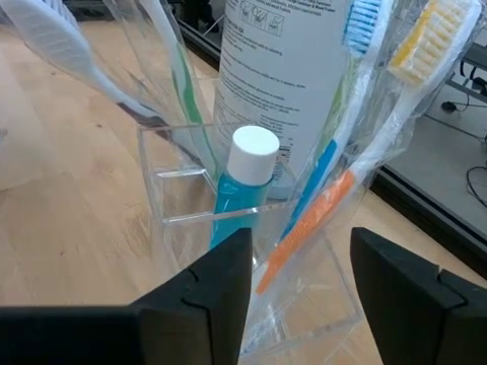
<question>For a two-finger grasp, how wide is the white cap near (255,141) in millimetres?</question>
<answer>approximately 21 mm</answer>
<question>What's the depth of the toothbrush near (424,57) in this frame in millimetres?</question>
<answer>approximately 114 mm</answer>
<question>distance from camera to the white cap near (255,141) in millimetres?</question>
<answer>approximately 150 mm</answer>
